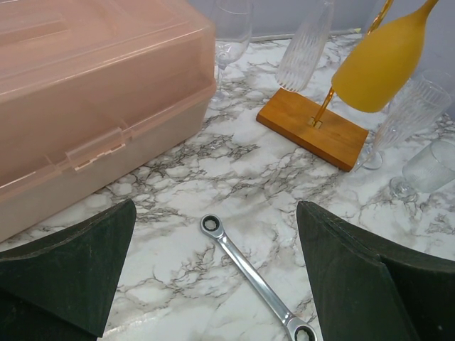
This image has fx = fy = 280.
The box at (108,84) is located 9.2 inches from the end effector's fingertips.
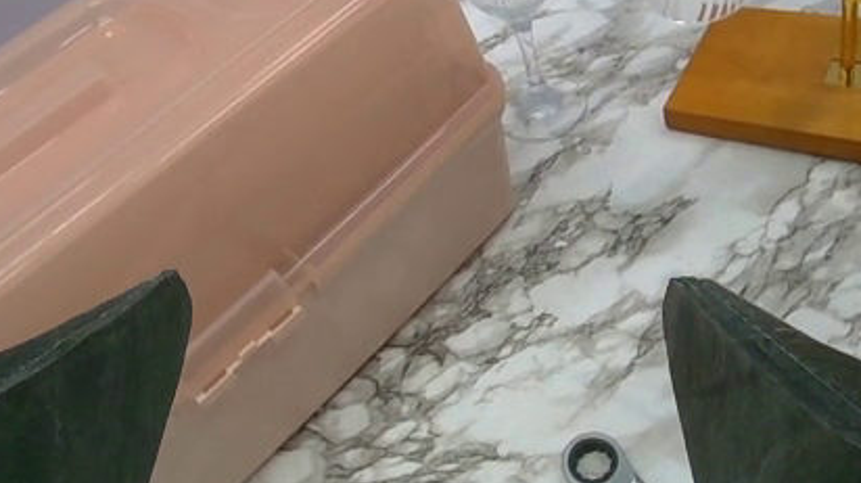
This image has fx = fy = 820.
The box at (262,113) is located 10.1 inches from the end effector's fingertips.
